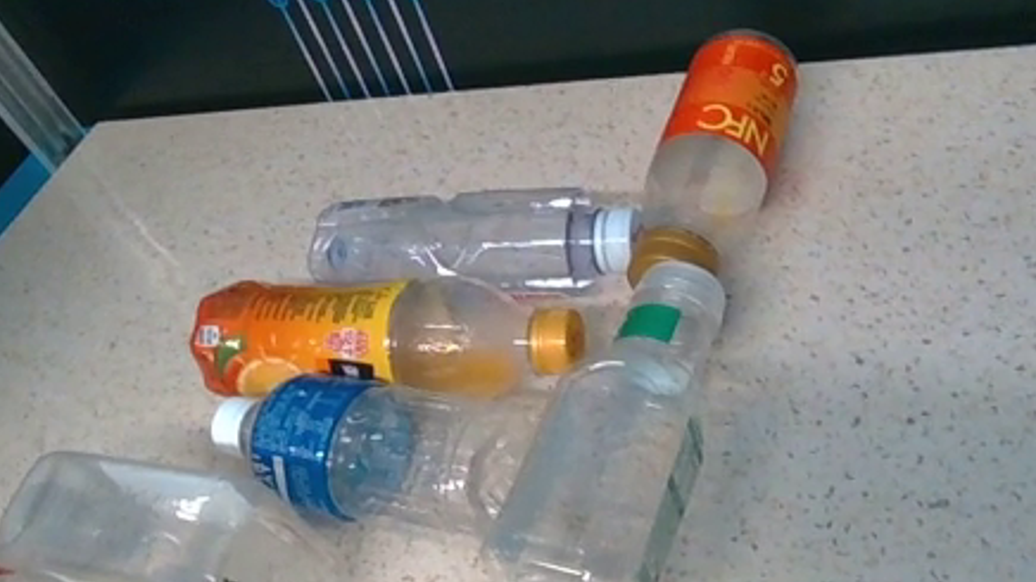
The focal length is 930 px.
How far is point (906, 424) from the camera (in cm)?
37.3
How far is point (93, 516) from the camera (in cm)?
38.1
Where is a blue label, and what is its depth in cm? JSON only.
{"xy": [295, 424], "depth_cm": 40.8}
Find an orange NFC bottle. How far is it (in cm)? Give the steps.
Location: (723, 134)
Edges: (658, 144), (768, 184)
Size in pixels = √((768 − 658)² + (184 − 144)²) = 117 px
Actual size ≈ 5.6 cm
Distance = focal length × actual size / size in pixels = 930 × 5.6 / 117 = 44.5 cm
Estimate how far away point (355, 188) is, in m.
0.628
